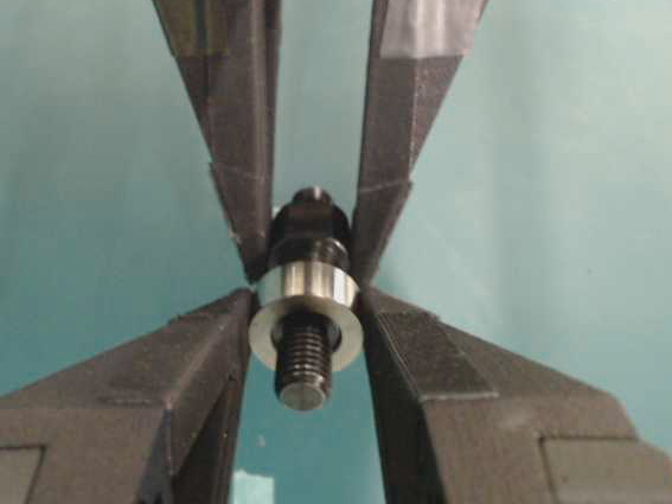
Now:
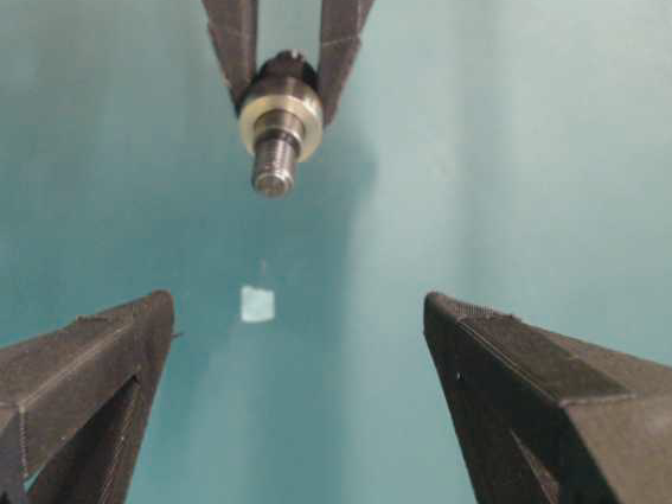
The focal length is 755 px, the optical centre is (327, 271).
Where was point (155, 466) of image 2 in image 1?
out of view
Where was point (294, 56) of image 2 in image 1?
[318, 196]
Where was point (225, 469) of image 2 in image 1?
out of view
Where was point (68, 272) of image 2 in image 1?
hidden
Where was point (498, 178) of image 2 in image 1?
[556, 317]
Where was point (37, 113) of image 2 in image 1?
[1, 243]
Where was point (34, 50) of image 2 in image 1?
[1, 166]
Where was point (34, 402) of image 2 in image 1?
on the gripper
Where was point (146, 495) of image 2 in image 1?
out of view
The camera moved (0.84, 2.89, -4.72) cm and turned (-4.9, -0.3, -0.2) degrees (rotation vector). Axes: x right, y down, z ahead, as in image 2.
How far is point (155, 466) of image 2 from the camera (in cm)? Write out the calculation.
In image 1: out of view, so can't triangulate
Depth by eye: about 23.4 cm
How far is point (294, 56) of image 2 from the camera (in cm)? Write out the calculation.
In image 1: (318, 196)
Lens distortion: small
Corrected for the turn = (318, 196) rotated by (4.9, 0.3, 0.2) degrees = (322, 130)
Shift in y = 130 - 56 = 74 px
Pixels from centre = 130 - 271 = -141 px
Depth = (focal length * move down - pixels from centre * move ahead) / shift = (755 * 2.89 - (-141) * (-4.72)) / 74 = (2181.95 - 665.52) / 74 = 1516.43 / 74 = 20.5 cm
